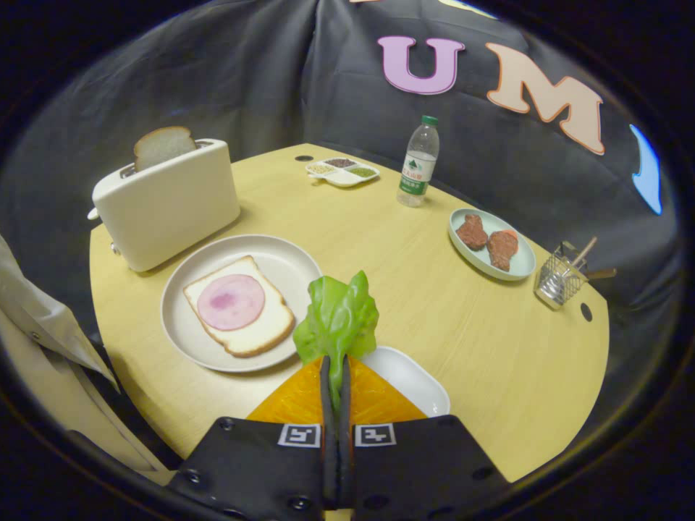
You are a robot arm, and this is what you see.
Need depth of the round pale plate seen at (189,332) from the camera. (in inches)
8.4 inches
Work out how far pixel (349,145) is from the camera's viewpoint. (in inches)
30.9 inches
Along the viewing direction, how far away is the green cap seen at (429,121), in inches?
13.4 inches
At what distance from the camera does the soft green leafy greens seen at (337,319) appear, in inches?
5.8 inches
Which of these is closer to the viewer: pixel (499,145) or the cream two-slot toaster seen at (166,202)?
the cream two-slot toaster seen at (166,202)
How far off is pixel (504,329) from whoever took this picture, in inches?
11.2 inches
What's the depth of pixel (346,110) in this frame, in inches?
27.0 inches
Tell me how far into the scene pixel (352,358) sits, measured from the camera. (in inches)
5.4 inches
